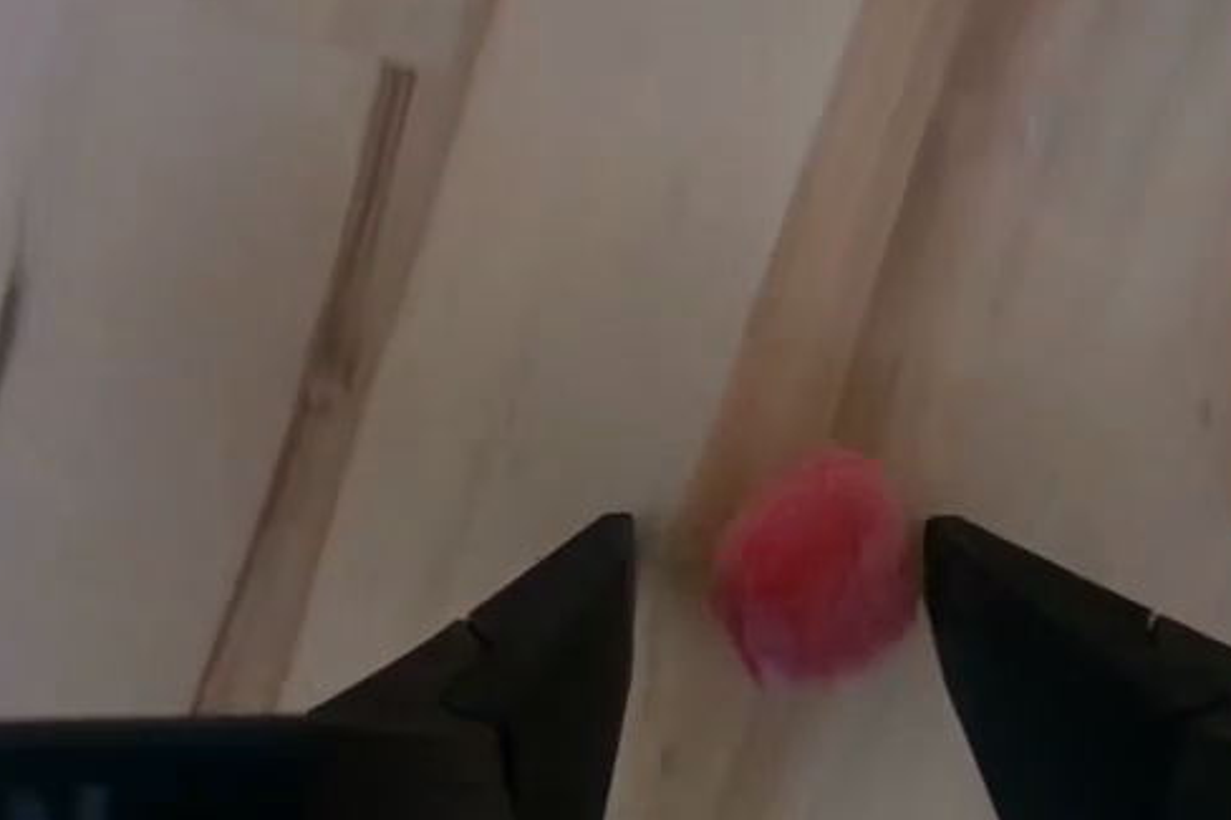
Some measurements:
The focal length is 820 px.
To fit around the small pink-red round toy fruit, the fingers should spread 3 centimeters.
